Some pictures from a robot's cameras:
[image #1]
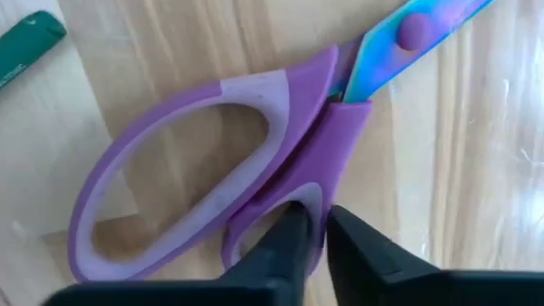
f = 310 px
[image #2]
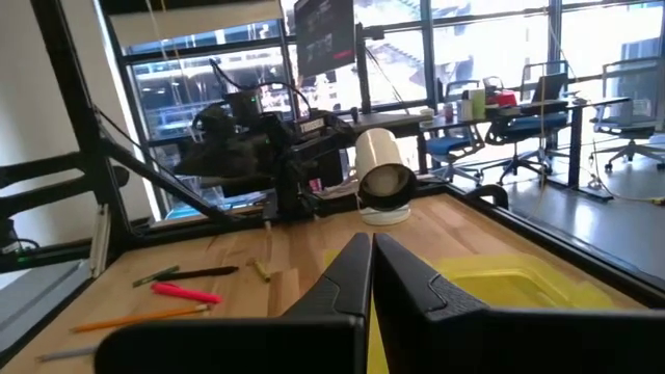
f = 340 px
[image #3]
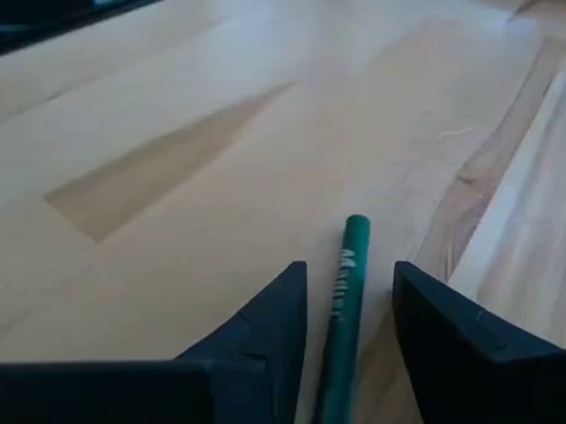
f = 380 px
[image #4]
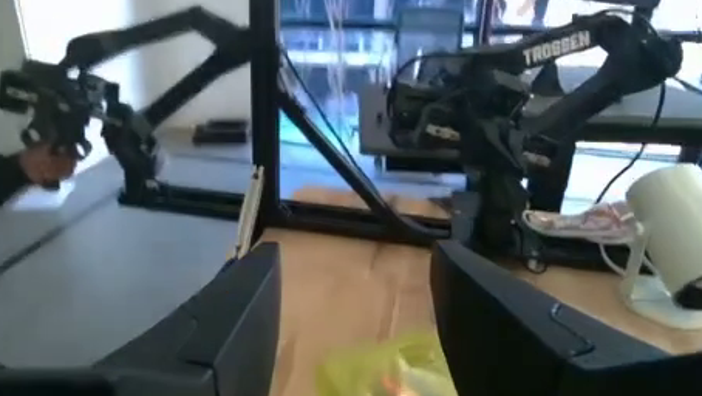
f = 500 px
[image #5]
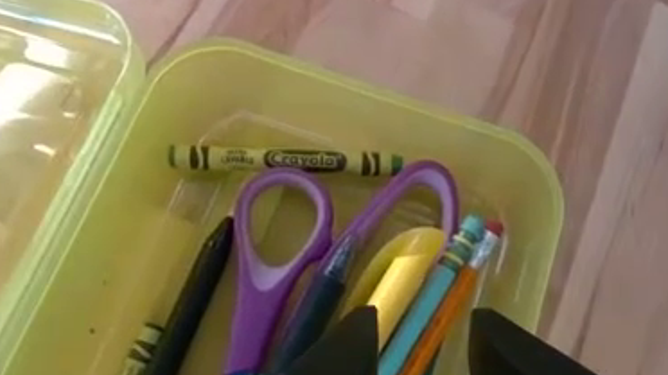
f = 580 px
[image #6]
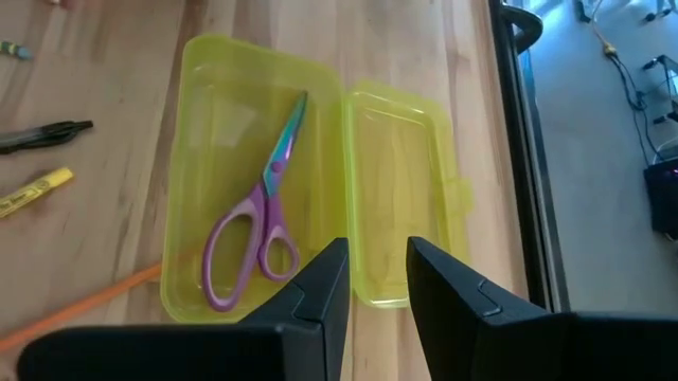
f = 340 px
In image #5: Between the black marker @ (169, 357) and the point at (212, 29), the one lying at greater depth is the point at (212, 29).
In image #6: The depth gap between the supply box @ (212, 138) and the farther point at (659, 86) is 2358 mm.
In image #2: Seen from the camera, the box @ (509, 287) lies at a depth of 417 mm.
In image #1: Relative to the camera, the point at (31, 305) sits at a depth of 99 mm.
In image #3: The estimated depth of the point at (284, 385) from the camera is 72 mm.
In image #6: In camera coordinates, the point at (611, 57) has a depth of 2539 mm.
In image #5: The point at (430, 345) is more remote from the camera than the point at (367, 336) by 93 mm.
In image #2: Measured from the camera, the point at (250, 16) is 3388 mm away.
